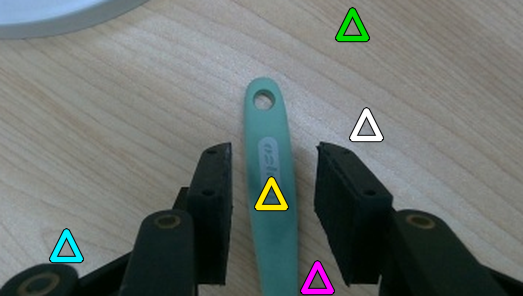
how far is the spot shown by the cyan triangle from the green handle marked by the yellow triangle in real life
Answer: 3.3 inches
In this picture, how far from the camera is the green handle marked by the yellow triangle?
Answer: 4.6 inches
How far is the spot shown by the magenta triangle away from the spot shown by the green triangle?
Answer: 3.9 inches
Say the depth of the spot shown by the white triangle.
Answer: 4.9 inches
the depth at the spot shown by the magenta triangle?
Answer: 4.9 inches
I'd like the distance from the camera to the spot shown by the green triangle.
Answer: 4.9 inches
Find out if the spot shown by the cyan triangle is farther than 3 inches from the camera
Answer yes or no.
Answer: yes
